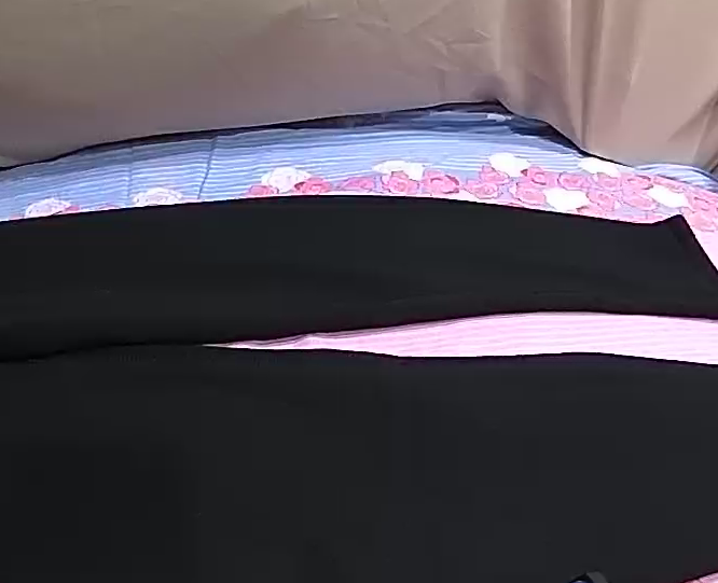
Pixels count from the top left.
Operator: How far apart, point to point, are the pants at pixel x=234, y=464 and the spot at pixel x=259, y=315, in inches? Format: JSON
Robot: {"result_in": 4.1}
Operator: Which is nearer in depth, the pants at pixel x=234, y=464 or the spot at pixel x=111, y=102? Format: JSON
Robot: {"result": "pants at pixel x=234, y=464"}
Operator: The spot at pixel x=487, y=386 is it farther from camera than the spot at pixel x=485, y=158? Format: JSON
Robot: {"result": false}
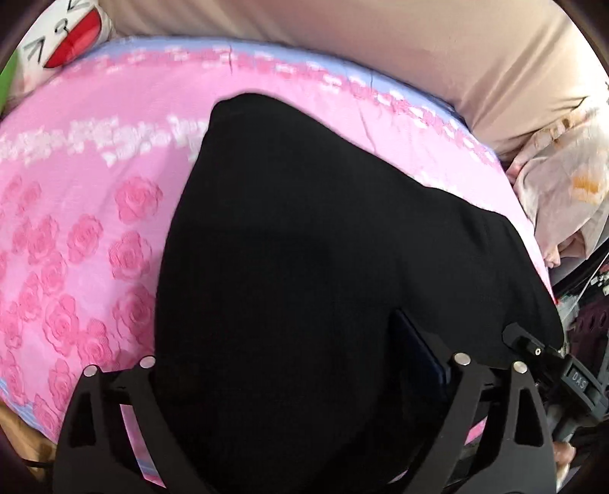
Operator: How far apart, point to point, are the black pants at pixel x=312, y=266 and the spot at pixel x=407, y=66, in inches? Format: JSON
Robot: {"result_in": 20.9}
Operator: Which is nearer in depth, the black pants at pixel x=312, y=266 or the spot at pixel x=253, y=64? Format: JSON
Robot: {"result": "black pants at pixel x=312, y=266"}
Operator: The spot at pixel x=184, y=296 is it farther from camera than the spot at pixel x=407, y=66? Format: JSON
Robot: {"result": false}
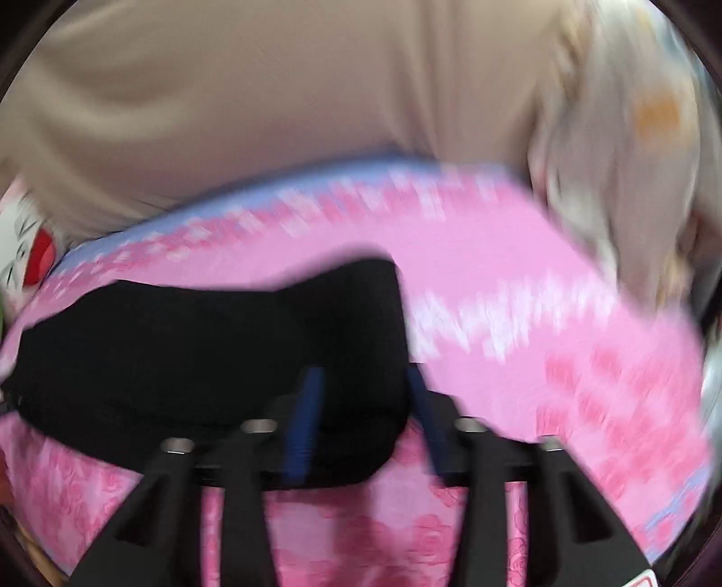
Operator: How far apart, point to point, are the spot at pixel x=589, y=393 and the spot at pixel x=314, y=106, in inches? Format: JSON
Robot: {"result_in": 19.7}
Operator: Which is nearer in depth, the spot at pixel x=303, y=522 or the spot at pixel x=217, y=152? Format: JSON
Robot: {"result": "spot at pixel x=303, y=522"}
Operator: The spot at pixel x=529, y=231 is it farther from camera than the spot at pixel x=589, y=393? Format: JSON
Robot: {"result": true}
